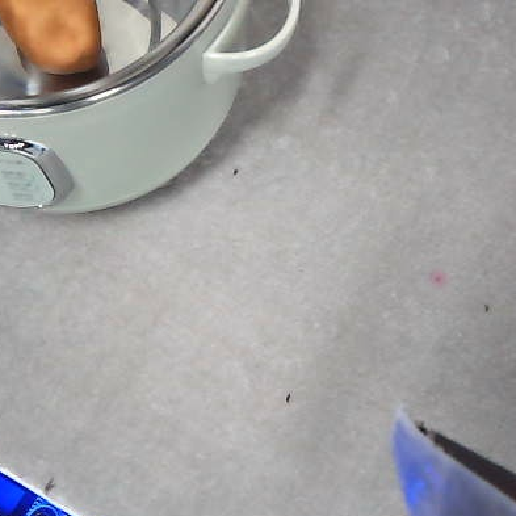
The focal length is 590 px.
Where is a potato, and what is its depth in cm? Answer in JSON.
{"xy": [49, 33], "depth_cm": 33.4}
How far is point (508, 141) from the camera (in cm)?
43.4
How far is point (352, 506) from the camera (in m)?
0.376
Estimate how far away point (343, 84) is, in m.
0.446
